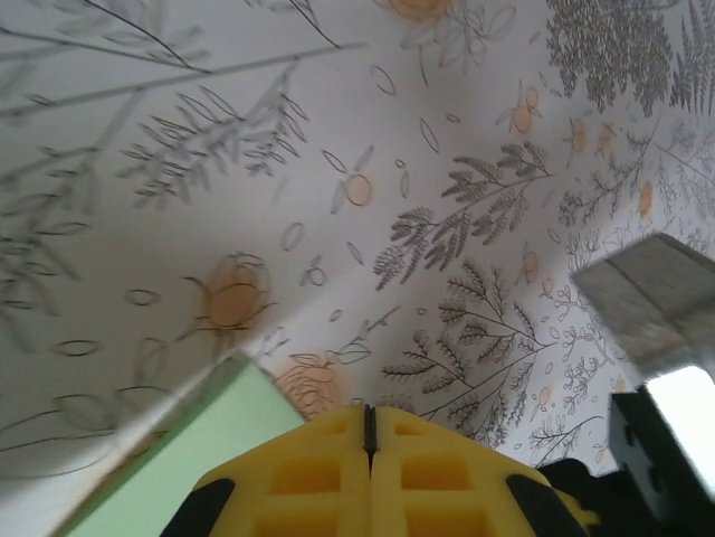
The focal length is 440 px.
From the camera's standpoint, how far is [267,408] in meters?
0.12

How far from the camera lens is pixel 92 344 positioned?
0.09m

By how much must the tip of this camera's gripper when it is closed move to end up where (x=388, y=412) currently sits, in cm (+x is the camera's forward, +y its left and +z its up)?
(-0.7, -0.4, 0.6)

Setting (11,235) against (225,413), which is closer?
(11,235)

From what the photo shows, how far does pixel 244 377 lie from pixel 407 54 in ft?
0.35

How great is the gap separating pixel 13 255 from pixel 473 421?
16.0 cm

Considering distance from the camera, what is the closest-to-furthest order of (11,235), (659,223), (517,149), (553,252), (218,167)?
(11,235) < (218,167) < (517,149) < (553,252) < (659,223)

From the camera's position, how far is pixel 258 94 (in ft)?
0.35

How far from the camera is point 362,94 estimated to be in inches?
4.96

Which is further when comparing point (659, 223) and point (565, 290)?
point (659, 223)

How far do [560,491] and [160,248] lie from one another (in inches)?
4.82

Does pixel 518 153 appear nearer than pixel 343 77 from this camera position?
No

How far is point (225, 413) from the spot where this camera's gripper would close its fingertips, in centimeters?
4.0

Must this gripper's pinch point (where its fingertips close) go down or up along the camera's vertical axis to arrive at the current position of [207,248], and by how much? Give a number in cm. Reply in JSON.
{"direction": "up", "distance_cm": 3.9}

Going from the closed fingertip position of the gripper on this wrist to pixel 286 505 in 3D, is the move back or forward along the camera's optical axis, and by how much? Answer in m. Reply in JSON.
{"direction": "back", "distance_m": 0.035}

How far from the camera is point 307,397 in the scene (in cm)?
12.6

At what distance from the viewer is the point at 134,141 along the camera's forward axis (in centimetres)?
9.1

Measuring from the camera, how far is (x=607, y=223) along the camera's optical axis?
23.4 centimetres

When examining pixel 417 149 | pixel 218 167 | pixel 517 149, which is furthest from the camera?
pixel 517 149

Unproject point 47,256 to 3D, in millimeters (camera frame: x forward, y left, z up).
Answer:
(84, 61, 2)

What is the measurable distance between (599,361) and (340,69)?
21.9 cm

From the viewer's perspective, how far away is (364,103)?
0.417 feet

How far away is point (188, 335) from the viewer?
0.10 m

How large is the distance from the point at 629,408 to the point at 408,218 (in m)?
0.09

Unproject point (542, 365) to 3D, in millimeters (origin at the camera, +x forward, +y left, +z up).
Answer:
(207, -86, -46)

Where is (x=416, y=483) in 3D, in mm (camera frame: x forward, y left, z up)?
(73, -9, -36)

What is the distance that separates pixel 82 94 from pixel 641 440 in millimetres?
165
